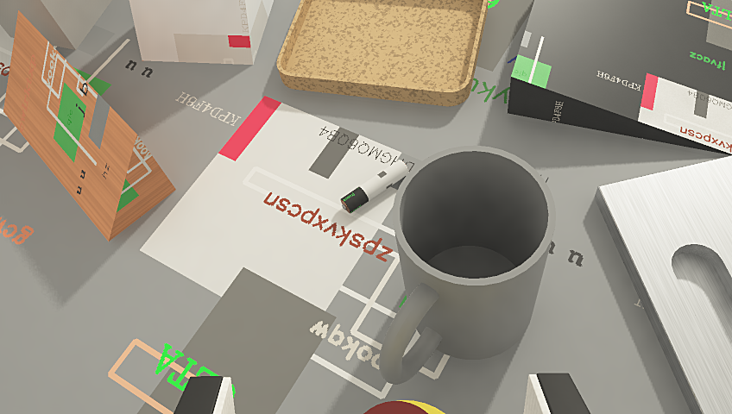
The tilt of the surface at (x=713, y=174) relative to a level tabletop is 0 deg.
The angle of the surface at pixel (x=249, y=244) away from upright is 90 deg.
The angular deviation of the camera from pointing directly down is 31 deg.
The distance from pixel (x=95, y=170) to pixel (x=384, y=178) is 18 cm.
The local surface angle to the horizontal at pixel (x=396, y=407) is 0 deg.
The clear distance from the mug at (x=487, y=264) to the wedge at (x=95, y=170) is 16 cm.
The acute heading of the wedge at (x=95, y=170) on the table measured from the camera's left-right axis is 47 deg.
